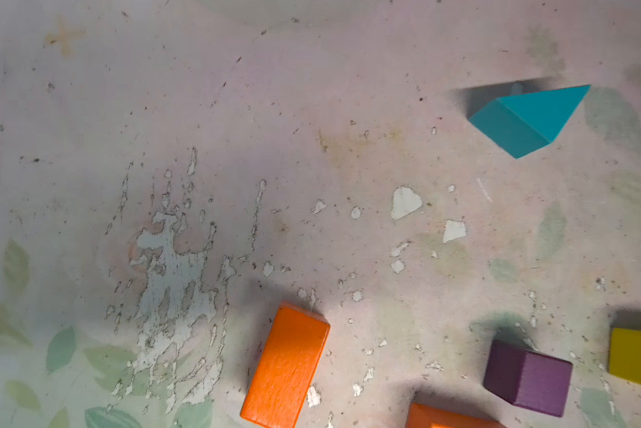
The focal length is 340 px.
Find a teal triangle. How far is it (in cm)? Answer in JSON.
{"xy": [545, 108], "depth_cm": 18.8}
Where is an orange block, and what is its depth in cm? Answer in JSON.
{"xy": [300, 330], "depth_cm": 17.9}
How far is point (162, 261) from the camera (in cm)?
20.4
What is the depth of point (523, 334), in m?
0.213
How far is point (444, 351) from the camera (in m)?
0.210
